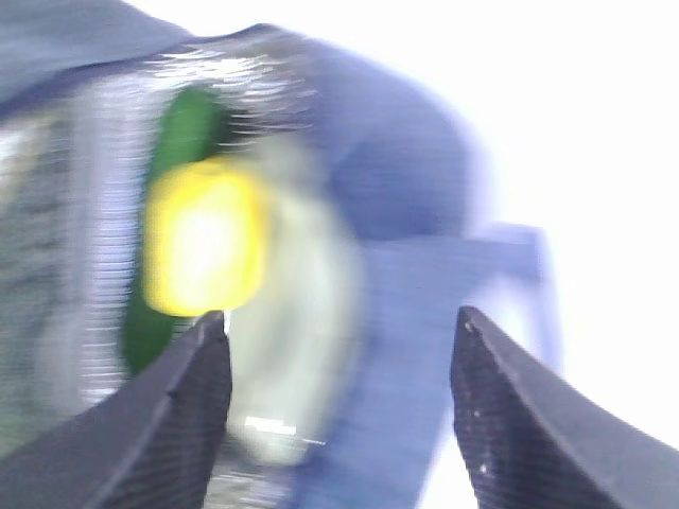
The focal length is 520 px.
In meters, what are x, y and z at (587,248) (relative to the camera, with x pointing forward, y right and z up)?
(0.217, 0.102, -0.006)

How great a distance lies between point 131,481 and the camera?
0.069m

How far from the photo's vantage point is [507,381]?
8.8 centimetres

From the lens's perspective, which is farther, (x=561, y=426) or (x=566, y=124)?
(x=566, y=124)

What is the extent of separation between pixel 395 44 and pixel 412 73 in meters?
0.022

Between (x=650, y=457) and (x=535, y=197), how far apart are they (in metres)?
0.179

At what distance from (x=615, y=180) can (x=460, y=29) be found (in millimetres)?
106

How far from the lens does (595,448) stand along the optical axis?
0.224ft

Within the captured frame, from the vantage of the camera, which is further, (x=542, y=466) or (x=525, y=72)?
(x=525, y=72)

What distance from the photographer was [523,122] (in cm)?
23.5

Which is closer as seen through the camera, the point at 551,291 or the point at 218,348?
the point at 218,348

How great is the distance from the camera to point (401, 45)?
11.12 inches

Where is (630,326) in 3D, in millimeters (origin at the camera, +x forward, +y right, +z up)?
(208, 114, -36)

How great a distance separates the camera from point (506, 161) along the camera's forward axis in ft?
0.791

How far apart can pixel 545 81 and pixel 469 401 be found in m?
0.169

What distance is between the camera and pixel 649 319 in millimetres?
203

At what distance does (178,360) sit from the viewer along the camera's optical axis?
0.315ft
